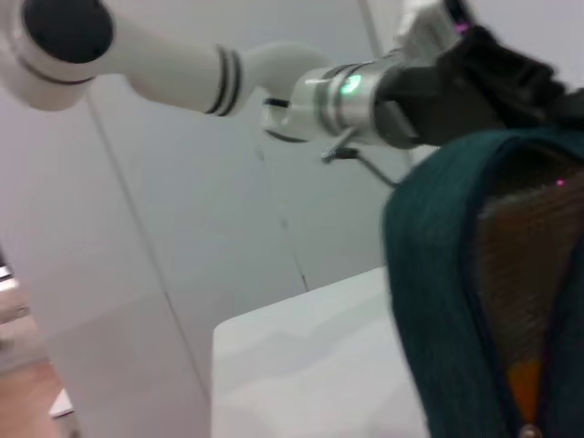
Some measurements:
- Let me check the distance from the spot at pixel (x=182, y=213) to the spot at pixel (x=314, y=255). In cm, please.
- 35.5 centimetres
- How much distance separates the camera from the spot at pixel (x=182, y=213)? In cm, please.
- 139.3 centimetres
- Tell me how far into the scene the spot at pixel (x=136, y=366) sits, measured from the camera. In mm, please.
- 1447 millimetres
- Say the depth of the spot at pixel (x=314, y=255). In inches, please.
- 56.5 inches
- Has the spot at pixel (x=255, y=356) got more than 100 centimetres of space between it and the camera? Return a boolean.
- false
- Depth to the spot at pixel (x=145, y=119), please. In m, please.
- 1.369 metres
